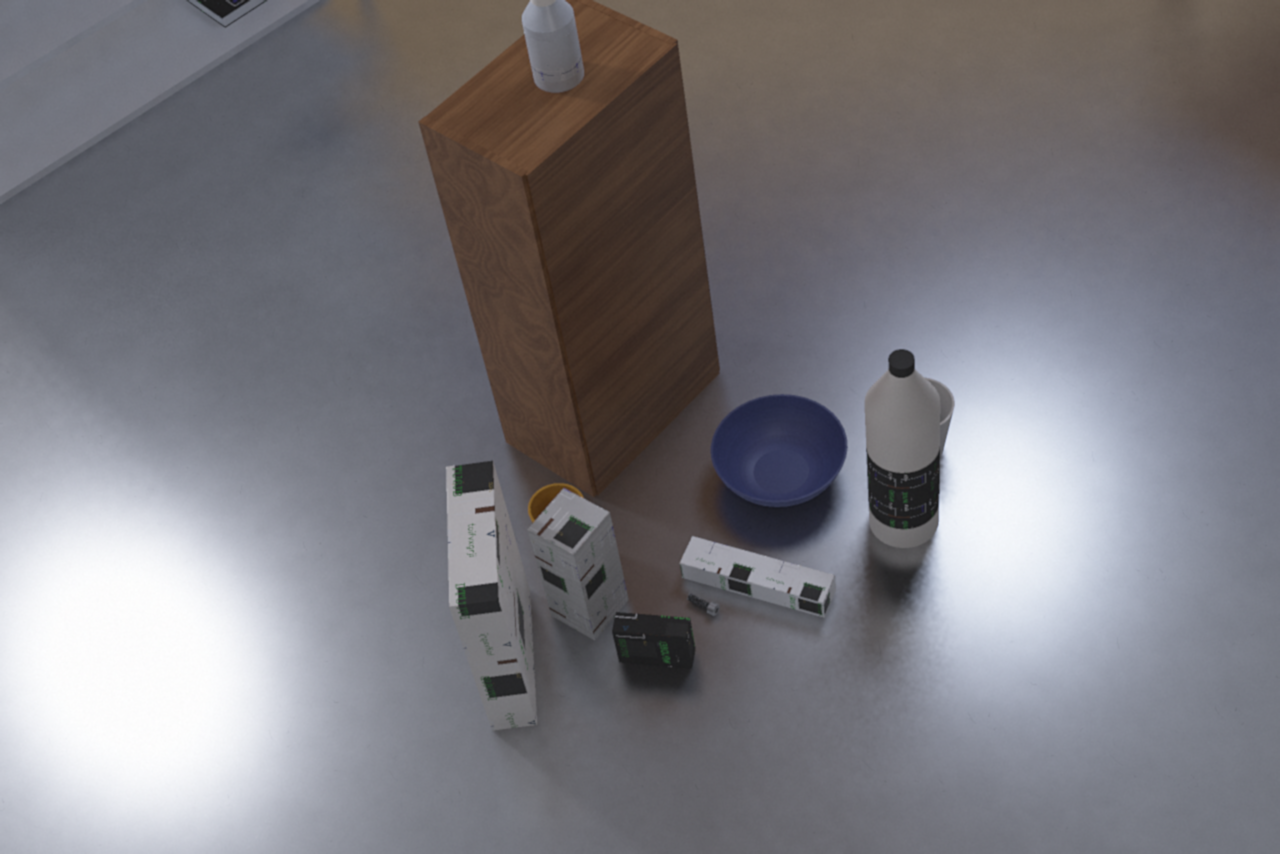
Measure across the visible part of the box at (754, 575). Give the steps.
Real size ≈ 19.4 cm
Opposite edges: (683, 555), (832, 597)
Apparent size = √((832 - 683)² + (597 - 555)²) = 155 px
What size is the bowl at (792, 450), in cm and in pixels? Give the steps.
Real size ≈ 17.3 cm
Opposite edges: (711, 450), (846, 450)
Apparent size = 846 - 711 = 135 px
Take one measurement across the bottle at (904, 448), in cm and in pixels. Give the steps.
Real size ≈ 8.5 cm
Opposite edges: (866, 448), (939, 448)
Apparent size = 939 - 866 = 73 px
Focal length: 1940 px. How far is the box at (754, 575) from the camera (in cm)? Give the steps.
Distance = focal length · real size / apparent size = 1940 · 19.4 / 155 = 242.8 cm
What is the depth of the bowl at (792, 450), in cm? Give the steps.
Distance = focal length · real size / apparent size = 1940 · 17.3 / 135 = 248.6 cm
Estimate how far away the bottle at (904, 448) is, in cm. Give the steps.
Distance = focal length · real size / apparent size = 1940 · 8.5 / 73 = 225.9 cm
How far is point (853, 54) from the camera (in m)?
3.004
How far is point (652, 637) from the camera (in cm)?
230.5
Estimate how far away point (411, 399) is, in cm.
266.8
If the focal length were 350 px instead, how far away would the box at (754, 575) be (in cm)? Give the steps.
Distance = focal length · real size / apparent size = 350 · 19.4 / 155 = 43.8 cm
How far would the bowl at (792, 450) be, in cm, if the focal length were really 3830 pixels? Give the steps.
Distance = focal length · real size / apparent size = 3830 · 17.3 / 135 = 490.8 cm
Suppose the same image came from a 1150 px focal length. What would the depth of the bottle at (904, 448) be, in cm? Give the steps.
Distance = focal length · real size / apparent size = 1150 · 8.5 / 73 = 133.9 cm
